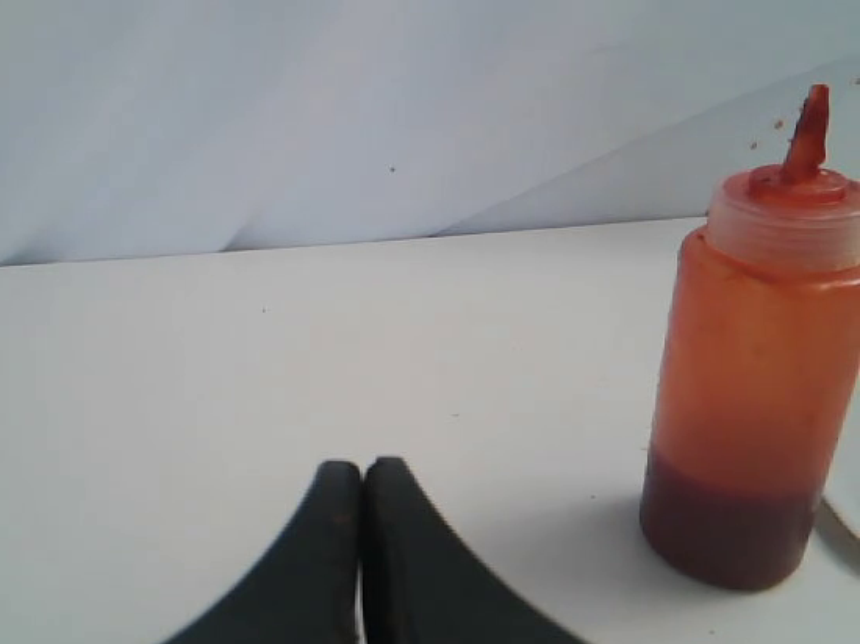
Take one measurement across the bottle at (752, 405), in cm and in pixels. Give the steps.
Actual size ≈ 19.7 cm
Endpoints: (722, 587), (804, 106)
Size in pixels = sqrt((804 - 722)^2 + (587 - 106)^2) = 488 px
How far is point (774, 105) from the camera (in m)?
0.681
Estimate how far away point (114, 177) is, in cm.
66.6
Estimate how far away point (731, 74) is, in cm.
66.4
